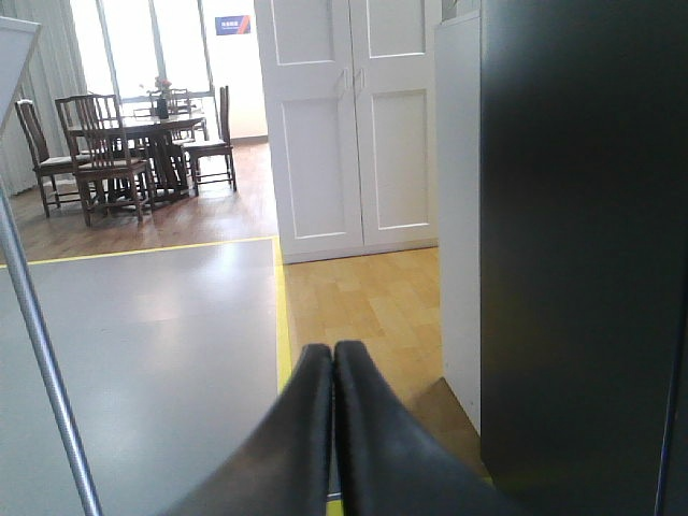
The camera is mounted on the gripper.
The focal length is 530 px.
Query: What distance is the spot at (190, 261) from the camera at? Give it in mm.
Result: 3204 millimetres.
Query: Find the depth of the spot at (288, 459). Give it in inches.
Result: 2.8 inches.
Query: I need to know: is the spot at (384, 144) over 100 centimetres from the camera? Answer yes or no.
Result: Yes.
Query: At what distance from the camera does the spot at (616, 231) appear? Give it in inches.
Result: 27.7 inches.
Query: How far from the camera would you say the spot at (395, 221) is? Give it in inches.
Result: 118.1 inches.
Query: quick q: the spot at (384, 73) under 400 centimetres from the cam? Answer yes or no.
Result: Yes.
